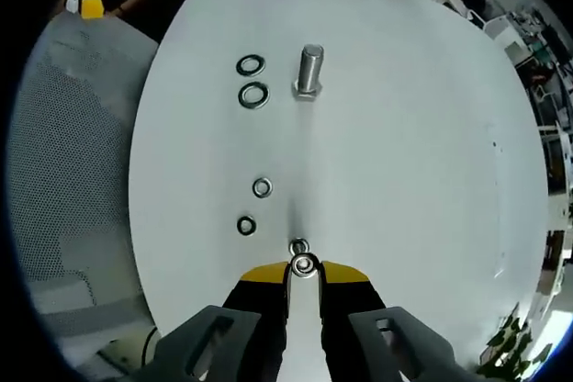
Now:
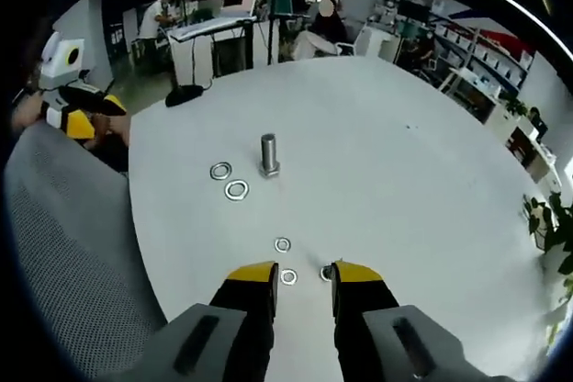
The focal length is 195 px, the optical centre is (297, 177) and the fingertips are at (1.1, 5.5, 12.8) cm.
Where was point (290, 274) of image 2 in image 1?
[249, 224]
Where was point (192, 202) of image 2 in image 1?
[202, 91]
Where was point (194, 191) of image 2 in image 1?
[212, 79]
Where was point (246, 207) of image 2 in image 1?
[253, 123]
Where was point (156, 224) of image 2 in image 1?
[160, 103]
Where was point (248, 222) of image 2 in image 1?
[244, 141]
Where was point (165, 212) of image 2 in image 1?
[174, 93]
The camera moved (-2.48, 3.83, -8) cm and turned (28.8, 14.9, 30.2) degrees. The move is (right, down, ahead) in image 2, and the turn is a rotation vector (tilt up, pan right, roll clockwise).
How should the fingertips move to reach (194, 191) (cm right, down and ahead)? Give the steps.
Same point in image 1: (212, 79)
Lens distortion: too large to triangulate
Depth by eye ≈ 26.4 cm
Right of the camera ≈ -15.6 cm
Down from the camera ≈ 2.1 cm
Offset = (right, down, depth) - fingertips = (-15.6, 2.1, 26.4) - (1.1, 5.5, 12.8) = (-16.7, -3.4, 13.6) cm
If I closed now, would that point be between the fingertips? no
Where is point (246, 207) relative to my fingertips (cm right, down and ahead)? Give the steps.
Same point in image 1: (253, 123)
Lens distortion: small
With the camera's turn undone = (253, 123) rotated by (-28.8, -14.9, -30.2) degrees = (197, 267)
Parallax in y = 267 - 207 = 60 px
Pixels from centre = 267 - 177 = 90 px
Depth = (focal length * move down - pixels from centre * move ahead) / parallax = (195 * 3.83 - 90 * (-8)) / 60 = (746.85 - (-720)) / 60 = 1466.85 / 60 = 24.4 cm
Right of the camera ≈ -6.6 cm
Down from the camera ≈ 4.0 cm
Offset = (right, down, depth) - fingertips = (-6.6, 4.0, 24.4) - (1.1, 5.5, 12.8) = (-7.7, -1.5, 11.6) cm
If I closed now, would that point be between the fingertips? no
